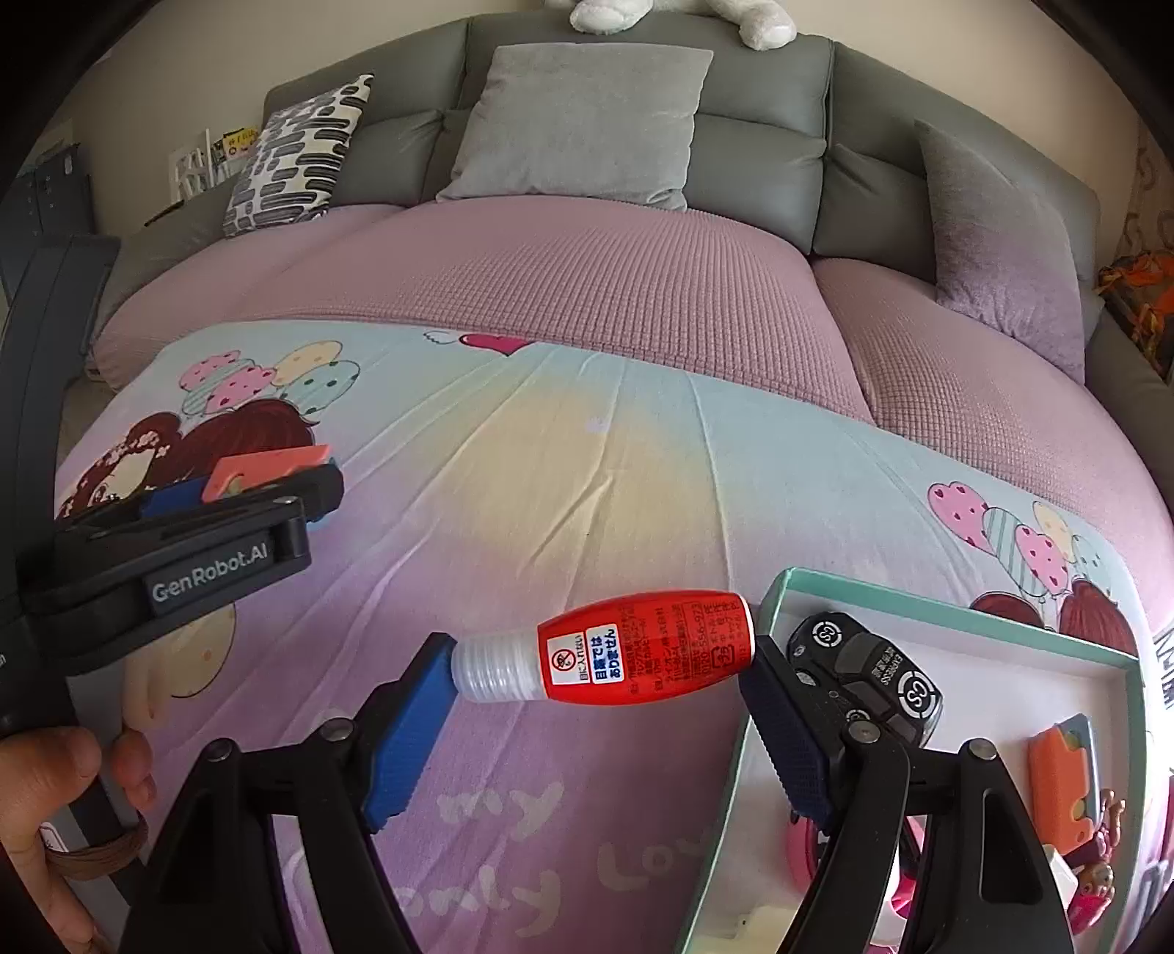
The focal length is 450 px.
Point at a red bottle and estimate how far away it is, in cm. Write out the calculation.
Position in the image: (646, 647)
Edges: (596, 603), (610, 704)
Size in the image = √((610 - 596)² + (704 - 603)²) = 102 px
Actual size ≈ 2.5 cm
Distance = focal length × actual size / size in the image = 450 × 2.5 / 102 = 11.0 cm
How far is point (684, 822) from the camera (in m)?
0.126
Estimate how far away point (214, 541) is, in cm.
7.8
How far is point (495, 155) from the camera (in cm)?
52.6
